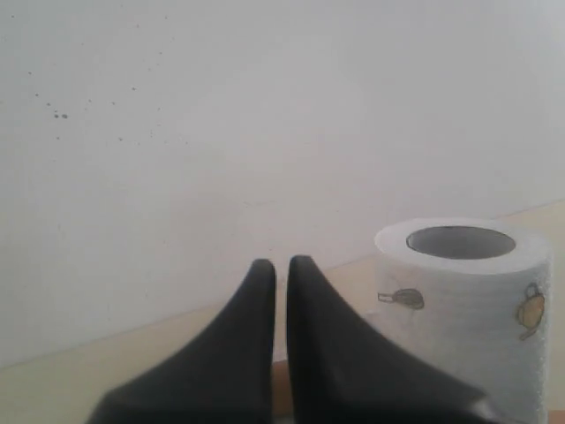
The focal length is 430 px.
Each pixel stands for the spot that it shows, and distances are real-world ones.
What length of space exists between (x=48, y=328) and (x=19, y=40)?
374mm

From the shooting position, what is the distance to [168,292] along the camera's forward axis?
664 mm

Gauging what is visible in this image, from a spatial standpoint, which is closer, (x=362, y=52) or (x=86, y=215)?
(x=86, y=215)

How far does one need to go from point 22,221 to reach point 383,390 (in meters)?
0.610

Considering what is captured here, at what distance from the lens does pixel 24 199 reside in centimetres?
55.8

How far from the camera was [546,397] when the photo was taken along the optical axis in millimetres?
436

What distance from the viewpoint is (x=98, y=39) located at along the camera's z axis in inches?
22.32

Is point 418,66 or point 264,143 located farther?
point 418,66

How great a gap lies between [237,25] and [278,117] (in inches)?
5.84

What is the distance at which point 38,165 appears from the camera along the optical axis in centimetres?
55.9

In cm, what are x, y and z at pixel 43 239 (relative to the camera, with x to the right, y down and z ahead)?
(-31.1, 6.2, 57.5)

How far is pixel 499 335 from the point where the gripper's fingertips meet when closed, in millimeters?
118

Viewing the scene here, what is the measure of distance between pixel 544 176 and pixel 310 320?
1.135 metres

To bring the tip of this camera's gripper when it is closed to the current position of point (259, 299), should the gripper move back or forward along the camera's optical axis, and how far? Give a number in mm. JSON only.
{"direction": "back", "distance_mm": 30}

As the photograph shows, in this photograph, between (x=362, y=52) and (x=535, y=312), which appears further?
(x=362, y=52)

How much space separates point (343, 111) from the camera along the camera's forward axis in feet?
2.455

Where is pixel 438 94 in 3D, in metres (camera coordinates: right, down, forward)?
(0.301, -0.186, 0.837)

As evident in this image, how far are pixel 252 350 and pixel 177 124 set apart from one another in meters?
0.590

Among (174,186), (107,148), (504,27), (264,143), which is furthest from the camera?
(504,27)

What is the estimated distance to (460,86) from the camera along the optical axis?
0.858 meters

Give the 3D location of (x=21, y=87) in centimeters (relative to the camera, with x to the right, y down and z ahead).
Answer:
(-31.7, -12.9, 53.8)

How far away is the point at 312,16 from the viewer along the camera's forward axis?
69.3 cm

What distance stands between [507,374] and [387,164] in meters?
0.640

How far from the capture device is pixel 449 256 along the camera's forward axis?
233 millimetres

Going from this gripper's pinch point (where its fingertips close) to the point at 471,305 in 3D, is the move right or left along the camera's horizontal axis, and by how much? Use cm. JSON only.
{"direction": "right", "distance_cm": 8.0}

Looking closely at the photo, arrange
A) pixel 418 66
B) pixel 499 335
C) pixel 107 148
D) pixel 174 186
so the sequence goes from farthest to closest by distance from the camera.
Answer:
pixel 418 66 > pixel 174 186 > pixel 107 148 > pixel 499 335

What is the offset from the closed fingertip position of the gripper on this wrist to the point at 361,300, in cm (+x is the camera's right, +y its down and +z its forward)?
(12.2, 13.4, 54.9)
